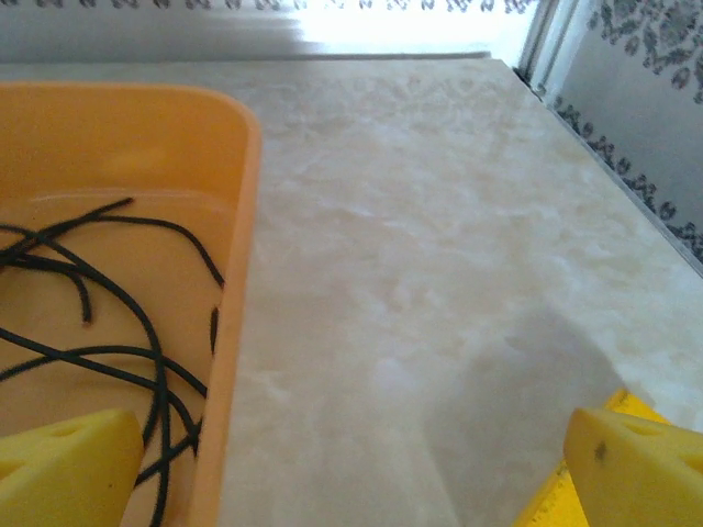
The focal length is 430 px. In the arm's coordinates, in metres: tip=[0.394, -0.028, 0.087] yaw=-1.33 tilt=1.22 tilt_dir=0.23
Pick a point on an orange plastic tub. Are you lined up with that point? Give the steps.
Orange plastic tub: at (84, 145)
Going straight down, the gripper lands at: (344, 524)
Offset right in the image ≈ -0.140 m
Offset up in the image ≈ 0.166 m
Image right, in the arm's axes = (cos(yaw), sin(yaw)) = (cos(-1.33), sin(-1.33)) = (0.238, -0.971)
Image up, in the arm's axes = (-sin(yaw), cos(yaw)) = (0.971, 0.238)
Move = offset right · image right + offset up · image up = -0.140 · (0.238, -0.971) + 0.166 · (0.971, 0.238) = (0.128, 0.175) m
Goal = tip + move = (0.394, -0.028) + (0.128, 0.175) = (0.522, 0.147) m
Distance to move = √(0.128² + 0.175²) = 0.217 m
Lined up (within 0.02 m)? 0.217 ≥ 0.02, so no
